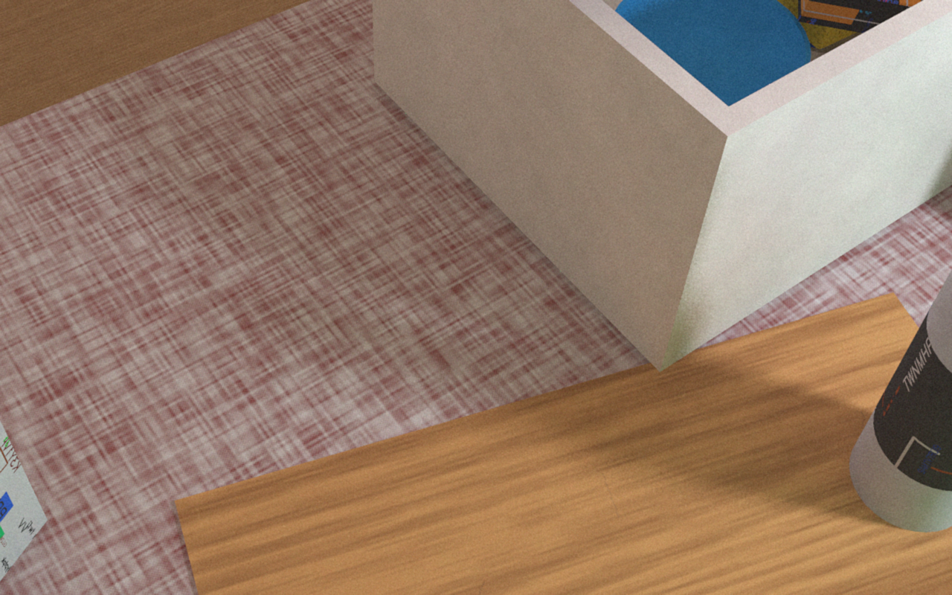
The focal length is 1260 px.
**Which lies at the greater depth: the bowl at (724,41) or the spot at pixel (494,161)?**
Farther: the bowl at (724,41)

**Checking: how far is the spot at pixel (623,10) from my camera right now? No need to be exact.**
I'd estimate 0.78 m.

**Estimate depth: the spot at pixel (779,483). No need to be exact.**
0.61 m.

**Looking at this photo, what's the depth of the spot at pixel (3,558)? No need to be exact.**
Its depth is about 0.56 m.

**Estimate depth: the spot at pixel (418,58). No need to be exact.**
I'd estimate 0.71 m.

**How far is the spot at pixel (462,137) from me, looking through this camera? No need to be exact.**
Approximately 0.71 m.

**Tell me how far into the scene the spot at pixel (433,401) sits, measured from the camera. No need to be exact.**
Close to 0.63 m.

